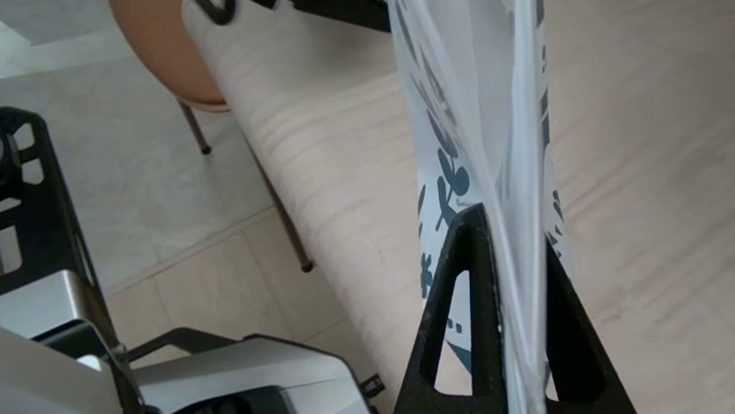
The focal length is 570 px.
Input: Now determine: pixel (230,63) or pixel (157,270), which is farther from the camera? Reply in plain English.
Output: Pixel (157,270) is farther.
Input: How far apart, point to point, are pixel (326,115) and pixel (28,54)? Reply in plain English.
Output: 169.9 centimeters
Input: how far past pixel (97,251) is pixel (28,54), depth-wise
Reply in plain English.
Output: Close to 40.7 centimeters.
Input: How do pixel (326,115) and pixel (50,234) compare, which is closer to the camera? Reply in plain English.
Output: That would be pixel (326,115).
Input: Depth of pixel (351,378) from the viewer? Reply in plain English.
Output: I'd say 81.7 centimeters.
Input: How distant is pixel (97,251) from pixel (230,63)? Reply in plain English.
Output: approx 107.1 centimeters
Input: Work out how far pixel (50,234) is from pixel (157,270). Reply in plain English.
Output: Somewhere around 74.8 centimeters.
